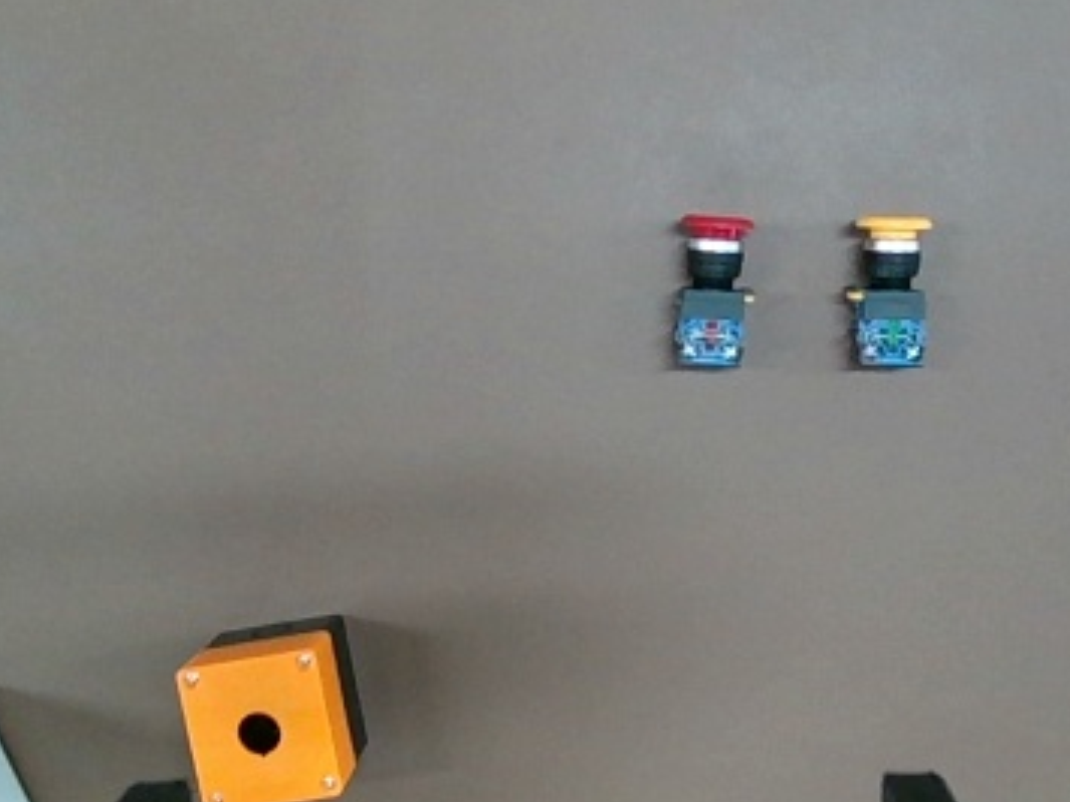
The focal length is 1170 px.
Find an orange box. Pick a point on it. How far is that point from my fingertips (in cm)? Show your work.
Where the fingertips would meet: at (538, 797), depth ≈ 16.4 cm
Orange box: at (269, 700), depth ≈ 58.0 cm
Forward = object depth - fingertip depth = 58.0 - 16.4 = 41.6 cm
Right of the fingertips ≈ -16.2 cm
Down from the fingertips ≈ 10.4 cm
Distance = sqrt(forward^2 + right^2 + down^2) = sqrt(41.6^2 + (-16.2)^2 + 10.4^2) = 45.8 cm
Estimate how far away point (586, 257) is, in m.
0.622
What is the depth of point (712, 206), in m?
0.619
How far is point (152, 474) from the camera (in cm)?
63.3
